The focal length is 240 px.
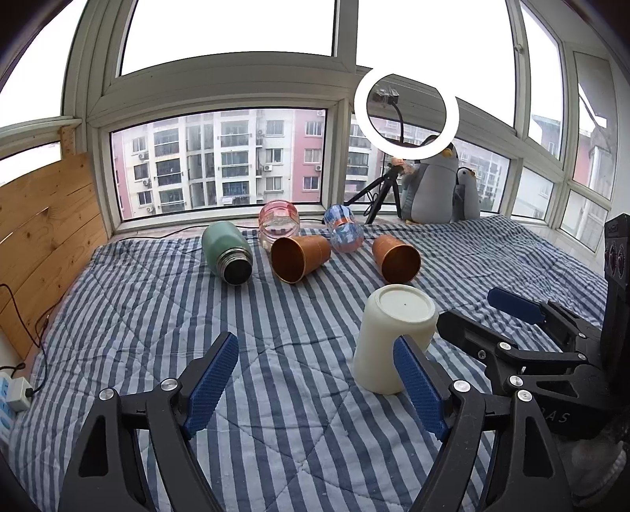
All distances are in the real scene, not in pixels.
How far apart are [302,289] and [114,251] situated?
0.456 metres

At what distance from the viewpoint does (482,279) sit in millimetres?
423

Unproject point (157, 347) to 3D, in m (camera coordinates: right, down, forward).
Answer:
(-0.199, 0.100, 0.246)

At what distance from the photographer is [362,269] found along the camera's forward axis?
0.433 metres

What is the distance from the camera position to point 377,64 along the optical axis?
50.8 centimetres

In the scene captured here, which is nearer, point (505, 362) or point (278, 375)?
point (505, 362)

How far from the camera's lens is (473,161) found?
0.759 m

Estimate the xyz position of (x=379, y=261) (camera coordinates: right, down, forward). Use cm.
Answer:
(10.6, -1.1, 39.6)

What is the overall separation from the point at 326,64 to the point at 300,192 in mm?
388

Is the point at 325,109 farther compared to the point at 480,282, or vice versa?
the point at 325,109

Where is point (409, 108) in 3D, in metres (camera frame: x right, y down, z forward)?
(0.266, -0.456, 0.546)

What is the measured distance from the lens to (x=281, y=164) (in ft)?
2.096

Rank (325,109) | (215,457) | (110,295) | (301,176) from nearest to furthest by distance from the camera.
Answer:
(215,457) < (110,295) < (325,109) < (301,176)

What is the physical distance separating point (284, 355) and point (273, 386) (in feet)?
0.148

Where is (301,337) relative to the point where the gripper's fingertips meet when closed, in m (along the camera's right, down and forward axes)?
(-0.018, 0.050, 0.161)

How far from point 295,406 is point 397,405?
0.104 meters

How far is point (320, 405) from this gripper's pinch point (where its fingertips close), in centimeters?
12.9

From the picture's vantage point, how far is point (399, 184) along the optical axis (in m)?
0.683

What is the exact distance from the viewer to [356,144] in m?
0.635

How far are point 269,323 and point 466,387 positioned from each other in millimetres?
267

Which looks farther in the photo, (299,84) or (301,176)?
(301,176)

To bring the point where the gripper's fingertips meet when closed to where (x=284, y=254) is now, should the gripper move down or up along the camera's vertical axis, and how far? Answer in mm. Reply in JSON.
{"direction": "up", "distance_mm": 58}

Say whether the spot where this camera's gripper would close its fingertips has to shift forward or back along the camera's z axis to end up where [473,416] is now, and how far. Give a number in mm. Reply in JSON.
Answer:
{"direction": "back", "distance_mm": 77}

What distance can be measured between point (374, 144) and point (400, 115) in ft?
0.353

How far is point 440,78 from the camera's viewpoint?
1.186ft

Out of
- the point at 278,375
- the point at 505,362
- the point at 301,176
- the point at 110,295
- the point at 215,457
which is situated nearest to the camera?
the point at 505,362

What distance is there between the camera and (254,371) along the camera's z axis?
241 mm
